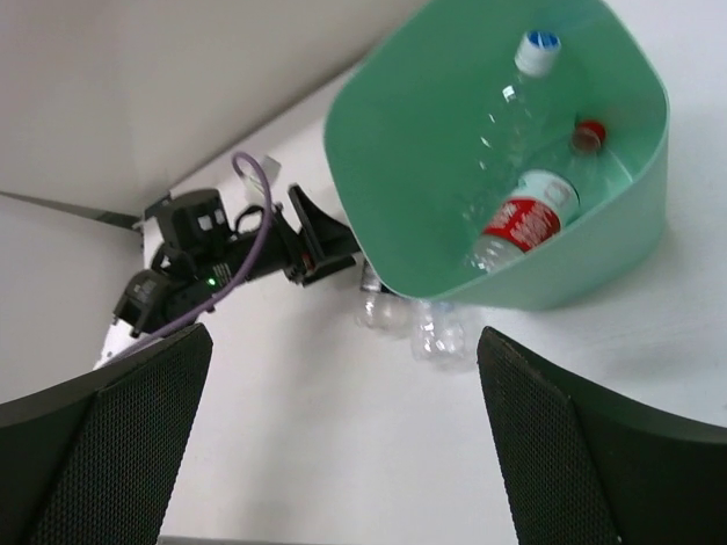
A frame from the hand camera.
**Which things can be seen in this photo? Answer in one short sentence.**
There is a green bin, several plastic bottles, a black robot arm with a purple cable, a white surface and two dark gripper fingers.

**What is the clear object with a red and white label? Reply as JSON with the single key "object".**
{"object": "plastic bottle"}

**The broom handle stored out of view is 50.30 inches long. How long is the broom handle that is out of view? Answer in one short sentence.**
The broom handle is 50.30 inches long.

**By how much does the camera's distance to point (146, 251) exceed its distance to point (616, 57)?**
Point (146, 251) sits 71.8 centimeters further back.

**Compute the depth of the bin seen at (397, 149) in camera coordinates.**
The bin seen at (397, 149) sits about 42.2 centimeters away.

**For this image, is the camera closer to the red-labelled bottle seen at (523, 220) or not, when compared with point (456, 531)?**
yes

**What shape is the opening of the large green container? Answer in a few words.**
A rounded rectangle

